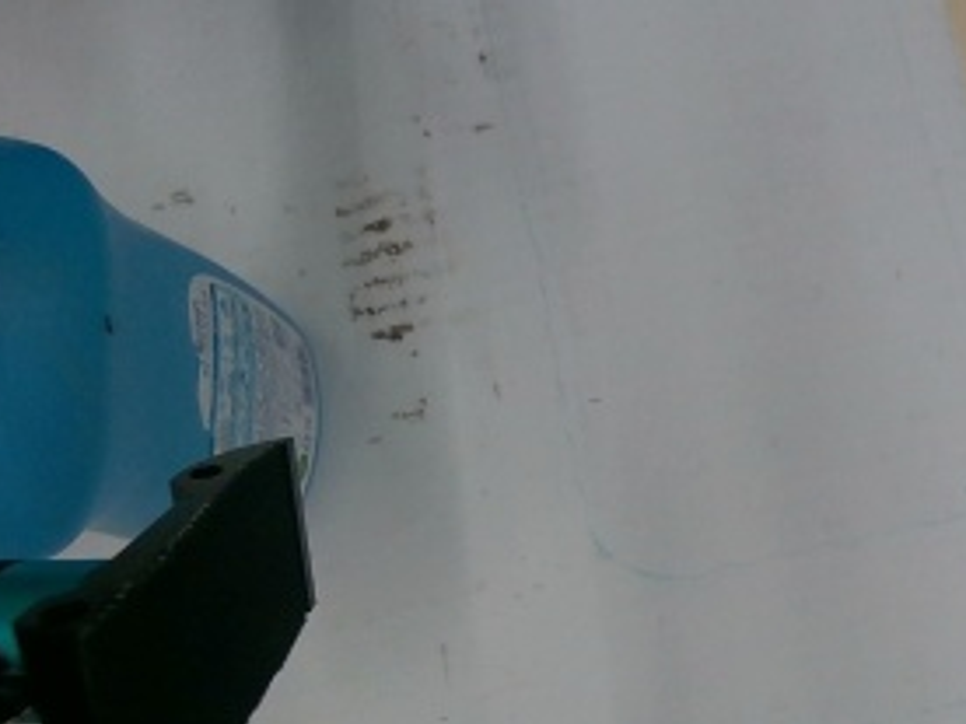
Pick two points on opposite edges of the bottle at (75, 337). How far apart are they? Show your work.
True size ≈ 7.2 cm
Endpoints: (75, 169), (75, 536)
Size in pixels = 536 - 169 = 367 px
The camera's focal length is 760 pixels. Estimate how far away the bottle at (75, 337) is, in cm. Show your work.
Depth = focal length · true size / size in pixels = 760 · 7.2 / 367 = 14.9 cm
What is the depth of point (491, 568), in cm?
29.7
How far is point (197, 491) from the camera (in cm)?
8.2
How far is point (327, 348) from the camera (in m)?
0.30
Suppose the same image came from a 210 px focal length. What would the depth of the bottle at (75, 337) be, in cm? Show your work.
Depth = focal length · true size / size in pixels = 210 · 7.2 / 367 = 4.1 cm
